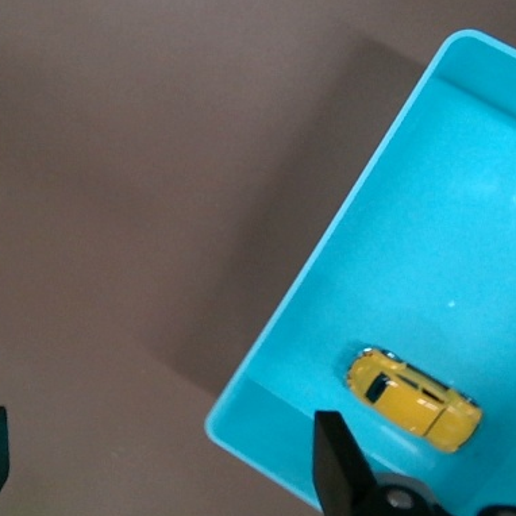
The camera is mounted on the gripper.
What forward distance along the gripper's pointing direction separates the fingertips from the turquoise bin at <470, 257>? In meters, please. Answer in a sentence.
The fingertips would draw level with the turquoise bin at <470, 257> after a forward move of 0.242 meters.
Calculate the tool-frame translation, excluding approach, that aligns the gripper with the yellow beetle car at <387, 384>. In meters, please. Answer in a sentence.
Aligning the claw with the yellow beetle car at <387, 384> in the gripper's own frame takes 0.162 meters right and 0.089 meters down.
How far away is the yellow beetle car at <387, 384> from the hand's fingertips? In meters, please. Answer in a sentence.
The distance separating the yellow beetle car at <387, 384> from the fingertips is 0.301 meters.
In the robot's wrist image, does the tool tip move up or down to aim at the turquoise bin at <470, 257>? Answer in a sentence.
In the gripper's camera frame, the direction toward the turquoise bin at <470, 257> is up.
